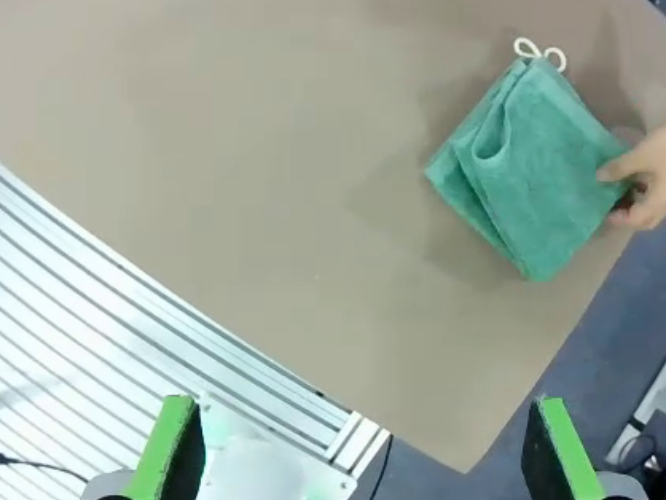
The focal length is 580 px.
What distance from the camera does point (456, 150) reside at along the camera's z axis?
22.06 inches

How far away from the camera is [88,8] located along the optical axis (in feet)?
1.78

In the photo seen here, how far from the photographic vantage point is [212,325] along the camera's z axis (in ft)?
2.36

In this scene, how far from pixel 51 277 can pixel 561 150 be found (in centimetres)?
64.3

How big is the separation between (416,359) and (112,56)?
45.5 cm

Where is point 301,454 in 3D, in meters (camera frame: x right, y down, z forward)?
(-0.044, 0.273, 0.735)

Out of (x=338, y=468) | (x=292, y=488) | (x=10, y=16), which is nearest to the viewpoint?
(x=10, y=16)

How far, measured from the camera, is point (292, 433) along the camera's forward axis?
739 millimetres

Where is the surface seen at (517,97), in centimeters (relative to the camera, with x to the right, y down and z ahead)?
(19.0, -15.9, 56.3)

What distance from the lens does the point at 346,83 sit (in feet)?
1.87

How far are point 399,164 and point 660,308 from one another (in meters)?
1.40

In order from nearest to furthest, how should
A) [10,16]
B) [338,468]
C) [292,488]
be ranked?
[10,16], [292,488], [338,468]

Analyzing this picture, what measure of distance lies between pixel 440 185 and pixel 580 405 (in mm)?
1310

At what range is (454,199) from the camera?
573mm

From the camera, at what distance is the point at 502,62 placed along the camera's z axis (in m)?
0.58

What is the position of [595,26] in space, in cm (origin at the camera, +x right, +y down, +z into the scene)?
(30.1, -26.1, 58.4)

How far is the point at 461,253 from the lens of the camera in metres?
0.59

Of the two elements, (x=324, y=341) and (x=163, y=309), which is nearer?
(x=324, y=341)

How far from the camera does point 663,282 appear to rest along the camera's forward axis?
156.7 centimetres

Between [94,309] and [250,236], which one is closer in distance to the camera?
[250,236]

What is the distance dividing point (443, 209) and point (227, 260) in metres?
0.23

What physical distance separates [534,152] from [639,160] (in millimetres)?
112

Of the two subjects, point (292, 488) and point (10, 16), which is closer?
point (10, 16)
